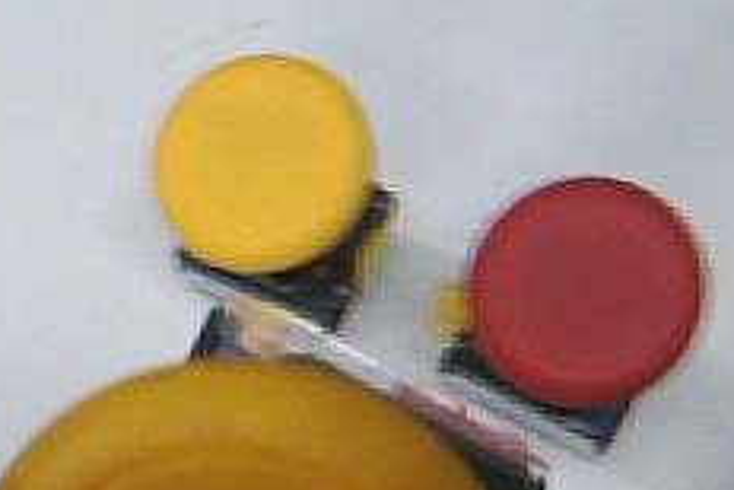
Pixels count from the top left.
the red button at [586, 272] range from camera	10 in
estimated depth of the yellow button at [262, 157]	10 in
